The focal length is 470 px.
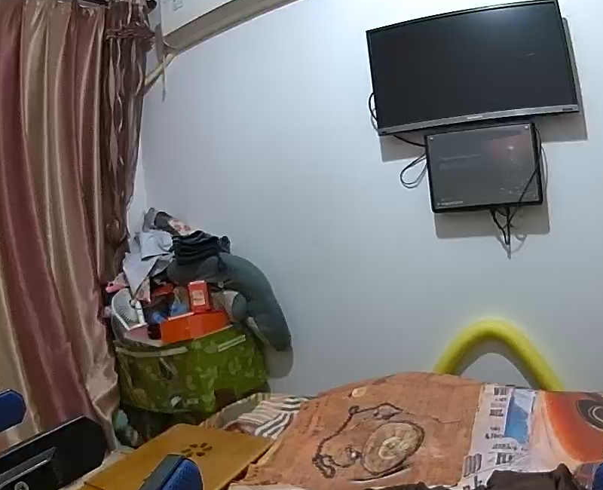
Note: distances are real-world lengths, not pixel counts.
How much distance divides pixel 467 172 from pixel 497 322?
552 millimetres

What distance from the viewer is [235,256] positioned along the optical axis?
193.2 centimetres

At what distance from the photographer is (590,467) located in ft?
1.824

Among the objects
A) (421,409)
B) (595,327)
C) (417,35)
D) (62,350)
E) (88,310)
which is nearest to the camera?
(421,409)

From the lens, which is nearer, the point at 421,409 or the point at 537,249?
the point at 421,409

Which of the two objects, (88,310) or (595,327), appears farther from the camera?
(88,310)

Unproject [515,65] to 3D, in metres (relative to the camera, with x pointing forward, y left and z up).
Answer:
(1.379, -0.681, 0.641)

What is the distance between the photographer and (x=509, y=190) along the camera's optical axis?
1.427m

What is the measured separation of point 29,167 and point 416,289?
1718 mm

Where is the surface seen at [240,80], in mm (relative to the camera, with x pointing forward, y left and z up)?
(2057, 303, 766)

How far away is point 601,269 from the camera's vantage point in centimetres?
134.7

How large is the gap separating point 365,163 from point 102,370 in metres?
1.431

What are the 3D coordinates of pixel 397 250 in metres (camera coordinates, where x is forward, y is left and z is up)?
(1.731, -0.361, -0.019)

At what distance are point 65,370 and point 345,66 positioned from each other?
65.42 inches

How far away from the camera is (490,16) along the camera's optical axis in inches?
55.33

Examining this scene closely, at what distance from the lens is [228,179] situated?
2.119m

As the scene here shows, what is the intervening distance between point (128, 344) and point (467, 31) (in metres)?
1.805

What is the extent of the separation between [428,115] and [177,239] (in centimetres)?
112.4

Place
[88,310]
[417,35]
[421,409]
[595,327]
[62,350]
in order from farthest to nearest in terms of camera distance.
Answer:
[88,310] > [62,350] > [417,35] > [595,327] > [421,409]

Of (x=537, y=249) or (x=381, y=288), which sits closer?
(x=537, y=249)

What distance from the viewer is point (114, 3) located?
2158 mm

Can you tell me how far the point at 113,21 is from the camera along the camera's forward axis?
215.5 centimetres

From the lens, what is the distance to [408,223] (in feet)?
5.581
